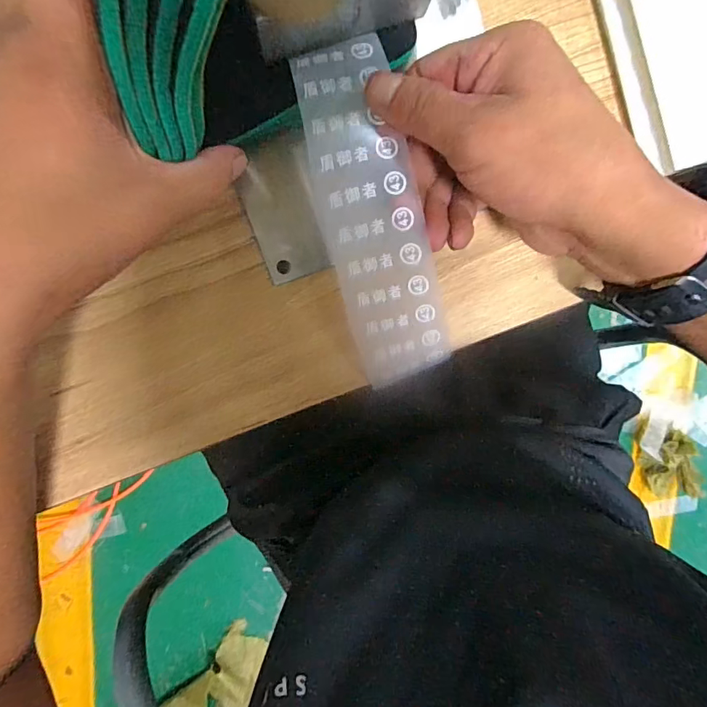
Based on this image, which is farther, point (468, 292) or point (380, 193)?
point (468, 292)

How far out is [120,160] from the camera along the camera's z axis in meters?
0.157

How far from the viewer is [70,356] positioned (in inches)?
9.30

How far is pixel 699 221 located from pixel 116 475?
29.0 centimetres

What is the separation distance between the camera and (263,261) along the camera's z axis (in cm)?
23.9

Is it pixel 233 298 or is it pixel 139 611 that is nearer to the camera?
pixel 233 298

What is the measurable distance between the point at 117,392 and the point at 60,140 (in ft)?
0.447

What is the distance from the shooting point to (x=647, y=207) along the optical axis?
0.164m

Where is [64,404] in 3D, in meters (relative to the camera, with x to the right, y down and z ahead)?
(-0.150, 0.026, 0.240)

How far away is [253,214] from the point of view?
23.3 centimetres

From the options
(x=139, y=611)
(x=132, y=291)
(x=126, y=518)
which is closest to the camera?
(x=132, y=291)

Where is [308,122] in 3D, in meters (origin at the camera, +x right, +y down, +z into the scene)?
(-0.020, -0.102, 0.203)

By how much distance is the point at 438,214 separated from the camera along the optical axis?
0.693 feet

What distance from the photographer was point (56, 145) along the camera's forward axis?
142 millimetres

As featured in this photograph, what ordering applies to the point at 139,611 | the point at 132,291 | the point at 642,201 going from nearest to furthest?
the point at 642,201 → the point at 132,291 → the point at 139,611

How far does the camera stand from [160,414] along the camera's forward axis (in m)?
0.246

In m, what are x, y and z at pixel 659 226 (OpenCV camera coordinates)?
(0.111, -0.046, 0.166)

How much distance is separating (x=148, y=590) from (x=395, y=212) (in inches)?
16.48

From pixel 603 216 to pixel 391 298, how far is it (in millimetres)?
96

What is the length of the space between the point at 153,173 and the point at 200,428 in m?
0.134

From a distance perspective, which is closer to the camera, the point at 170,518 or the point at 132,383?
the point at 132,383

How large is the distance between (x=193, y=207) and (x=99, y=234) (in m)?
0.043

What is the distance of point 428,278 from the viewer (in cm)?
21.8
